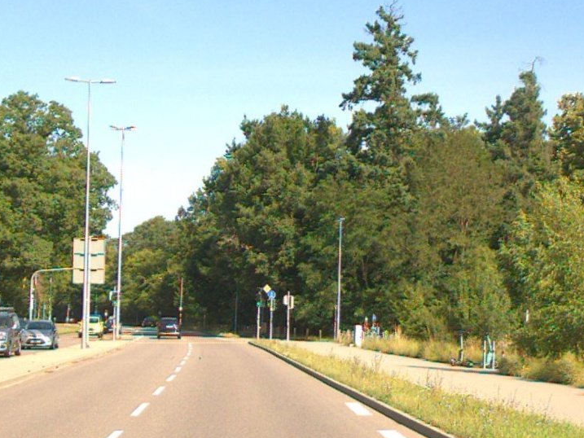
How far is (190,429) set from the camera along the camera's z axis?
60.3 ft

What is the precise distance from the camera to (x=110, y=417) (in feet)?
67.5

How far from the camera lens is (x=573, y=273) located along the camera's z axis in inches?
1530

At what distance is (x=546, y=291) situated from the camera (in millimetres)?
39366

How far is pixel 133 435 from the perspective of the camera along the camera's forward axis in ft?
57.3

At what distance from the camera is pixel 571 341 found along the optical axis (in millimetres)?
39778

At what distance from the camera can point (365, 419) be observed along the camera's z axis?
2002cm
